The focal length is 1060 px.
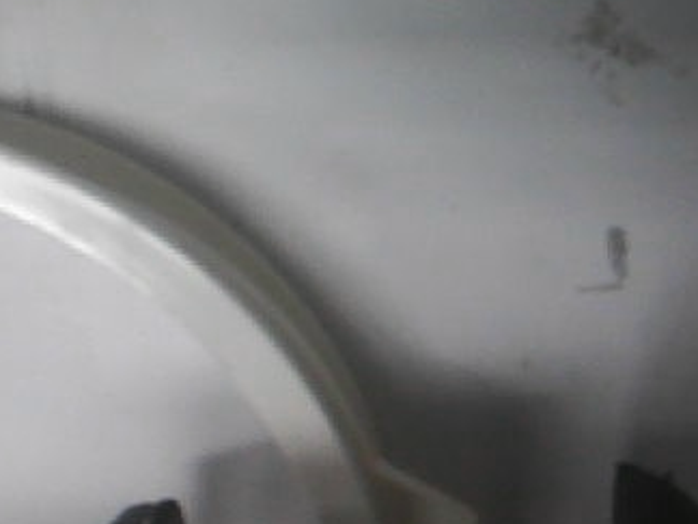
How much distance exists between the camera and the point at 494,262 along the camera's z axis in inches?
5.17

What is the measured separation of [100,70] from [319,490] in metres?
0.057

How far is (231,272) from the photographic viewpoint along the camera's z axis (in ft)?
0.396

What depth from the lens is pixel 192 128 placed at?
0.429 ft

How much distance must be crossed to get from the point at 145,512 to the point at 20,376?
35mm

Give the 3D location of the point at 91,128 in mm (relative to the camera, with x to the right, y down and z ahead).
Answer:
(-31, -16, 132)

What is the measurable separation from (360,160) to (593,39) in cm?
3.1

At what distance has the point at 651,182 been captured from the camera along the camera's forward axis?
0.129 m

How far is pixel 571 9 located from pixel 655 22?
0.033ft

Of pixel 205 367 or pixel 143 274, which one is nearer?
pixel 143 274

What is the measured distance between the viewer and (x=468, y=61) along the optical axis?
127mm

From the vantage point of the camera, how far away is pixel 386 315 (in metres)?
0.134

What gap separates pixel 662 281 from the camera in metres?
0.131

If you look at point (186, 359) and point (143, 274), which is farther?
point (186, 359)

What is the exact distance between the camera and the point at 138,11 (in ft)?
0.422

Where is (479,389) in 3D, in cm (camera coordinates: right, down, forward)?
(1.7, 1.6, 13.5)

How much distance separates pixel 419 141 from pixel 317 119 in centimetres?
1.3

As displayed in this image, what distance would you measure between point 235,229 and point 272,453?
0.030m

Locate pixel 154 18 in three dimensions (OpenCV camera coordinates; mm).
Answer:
(-23, -29, 129)

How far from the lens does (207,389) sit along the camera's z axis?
13.7 centimetres
